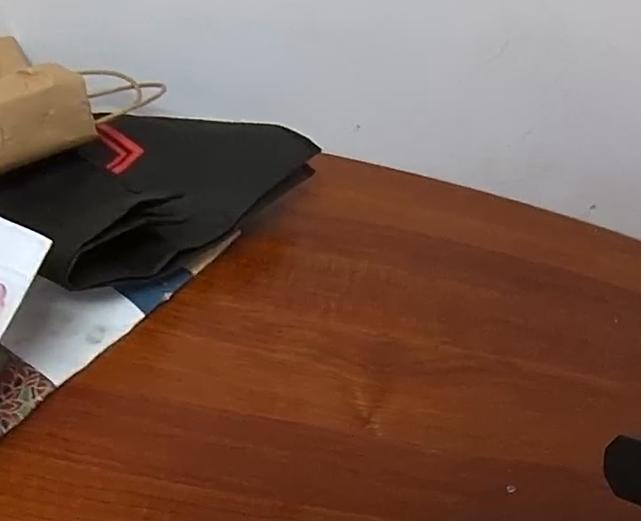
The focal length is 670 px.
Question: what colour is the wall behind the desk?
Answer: white, slightly bluish

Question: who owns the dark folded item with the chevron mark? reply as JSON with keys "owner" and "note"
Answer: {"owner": null, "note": "can't tell who owns it from the photo"}

Question: Could you work out the distance between the wooden table near 287,394 and the spot at pixel 193,519?
Answer: It's about 0.119m.

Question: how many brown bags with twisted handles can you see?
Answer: There is one brown bag with a twisted handle.

Question: Is the wooden table near 287,394 nearer the camera than the spot at pixel 193,519, or is it the reverse?
Answer: That's the spot at pixel 193,519.

